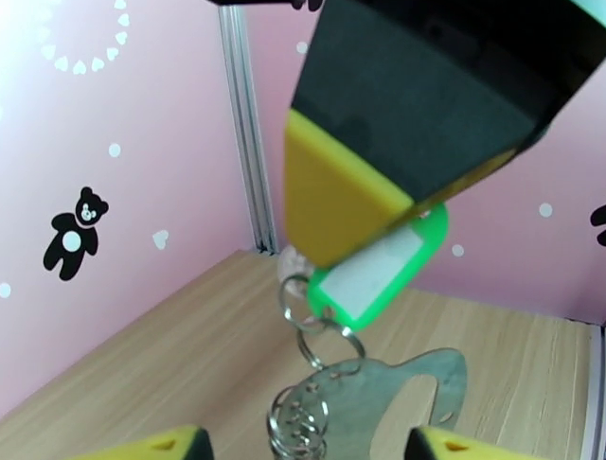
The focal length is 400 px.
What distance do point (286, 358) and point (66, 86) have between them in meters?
0.526

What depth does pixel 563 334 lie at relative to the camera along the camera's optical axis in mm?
459

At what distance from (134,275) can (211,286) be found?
14.6 cm

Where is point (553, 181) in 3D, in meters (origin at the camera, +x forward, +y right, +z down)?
(0.509, 0.379, -0.079)

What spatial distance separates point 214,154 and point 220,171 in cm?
3.8

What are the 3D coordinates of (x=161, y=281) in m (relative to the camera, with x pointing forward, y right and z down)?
(0.698, -0.261, 0.093)

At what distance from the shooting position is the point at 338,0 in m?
0.084

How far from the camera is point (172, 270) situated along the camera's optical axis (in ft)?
2.357

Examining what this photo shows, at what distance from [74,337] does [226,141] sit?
48.3 cm

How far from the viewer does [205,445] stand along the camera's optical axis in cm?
8.2

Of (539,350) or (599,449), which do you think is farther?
(539,350)

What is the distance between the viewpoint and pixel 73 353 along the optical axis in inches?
21.49

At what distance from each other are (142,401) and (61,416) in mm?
136

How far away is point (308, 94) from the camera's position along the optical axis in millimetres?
87

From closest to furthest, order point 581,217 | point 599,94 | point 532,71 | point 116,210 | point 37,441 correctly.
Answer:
point 532,71 < point 37,441 < point 599,94 < point 581,217 < point 116,210

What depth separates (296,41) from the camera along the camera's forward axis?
2.240 feet

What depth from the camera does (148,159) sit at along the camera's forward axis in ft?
2.137

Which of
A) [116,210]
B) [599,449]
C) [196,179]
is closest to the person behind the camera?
[599,449]

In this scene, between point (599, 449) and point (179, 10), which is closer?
point (599, 449)

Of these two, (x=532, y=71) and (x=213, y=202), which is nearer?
(x=532, y=71)

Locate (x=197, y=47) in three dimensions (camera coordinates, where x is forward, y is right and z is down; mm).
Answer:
(696, -206, -358)

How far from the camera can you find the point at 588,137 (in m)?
0.451

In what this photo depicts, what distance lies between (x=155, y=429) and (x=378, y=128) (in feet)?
1.524
